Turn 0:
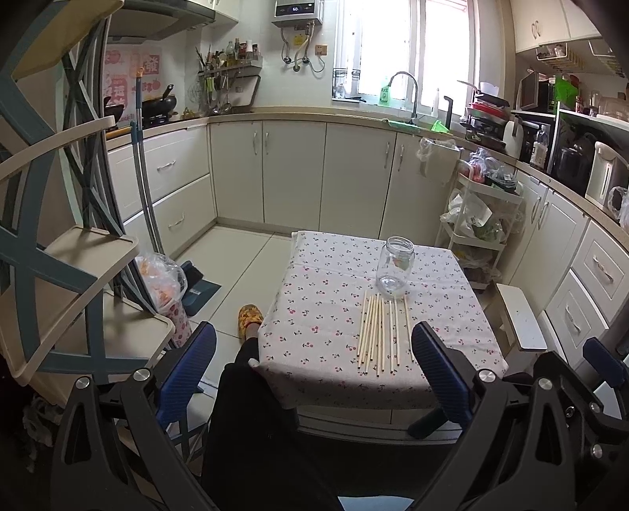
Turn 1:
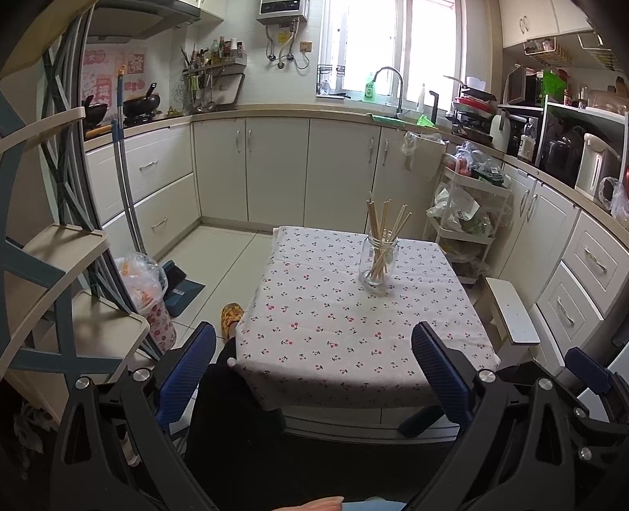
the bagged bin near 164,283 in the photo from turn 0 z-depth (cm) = 68
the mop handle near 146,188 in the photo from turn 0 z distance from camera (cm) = 70
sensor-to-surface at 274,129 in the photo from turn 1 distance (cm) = 120
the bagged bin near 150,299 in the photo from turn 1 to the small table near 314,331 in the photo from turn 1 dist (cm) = 56
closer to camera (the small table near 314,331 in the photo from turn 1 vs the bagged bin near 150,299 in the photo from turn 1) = small table
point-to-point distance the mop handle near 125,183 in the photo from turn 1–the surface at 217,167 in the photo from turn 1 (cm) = 80
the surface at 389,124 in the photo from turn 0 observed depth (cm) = 107
